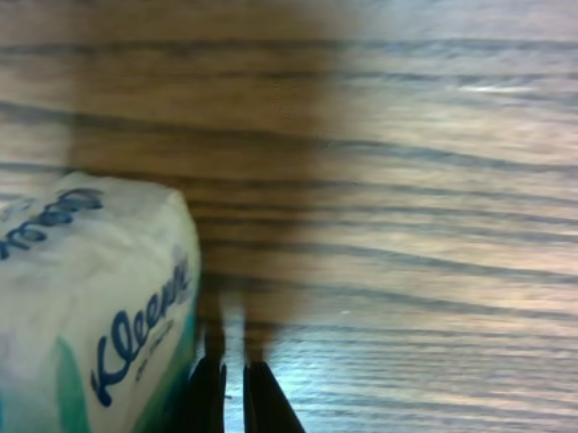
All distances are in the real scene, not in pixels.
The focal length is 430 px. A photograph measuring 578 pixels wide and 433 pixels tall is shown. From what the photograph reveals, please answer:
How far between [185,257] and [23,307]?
35 millimetres

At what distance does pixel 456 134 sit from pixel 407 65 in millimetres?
16

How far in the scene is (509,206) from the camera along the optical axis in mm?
89

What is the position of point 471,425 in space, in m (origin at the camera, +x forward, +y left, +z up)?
(0.112, -0.046, -0.053)

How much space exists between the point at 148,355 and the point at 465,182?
6.6 cm

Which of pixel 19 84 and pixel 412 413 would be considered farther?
pixel 412 413

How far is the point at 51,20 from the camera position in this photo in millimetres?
68

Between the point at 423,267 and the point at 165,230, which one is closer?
the point at 165,230

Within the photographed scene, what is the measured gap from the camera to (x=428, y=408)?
108mm

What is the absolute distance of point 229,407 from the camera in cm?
10.4

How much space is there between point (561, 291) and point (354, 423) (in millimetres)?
56

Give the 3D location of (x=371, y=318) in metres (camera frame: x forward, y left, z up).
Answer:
(0.097, -0.018, -0.022)

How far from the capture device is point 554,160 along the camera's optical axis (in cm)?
8.6

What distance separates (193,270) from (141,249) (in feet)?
0.064

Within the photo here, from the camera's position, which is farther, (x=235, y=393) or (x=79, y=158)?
(x=235, y=393)

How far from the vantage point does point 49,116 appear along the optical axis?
74mm

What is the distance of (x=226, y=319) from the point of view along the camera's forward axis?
0.307 ft

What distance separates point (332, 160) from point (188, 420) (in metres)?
0.051

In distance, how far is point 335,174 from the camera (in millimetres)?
83

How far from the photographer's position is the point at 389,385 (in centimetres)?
10.4

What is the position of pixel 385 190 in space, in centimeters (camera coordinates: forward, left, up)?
(8.5, -1.8, 0.5)
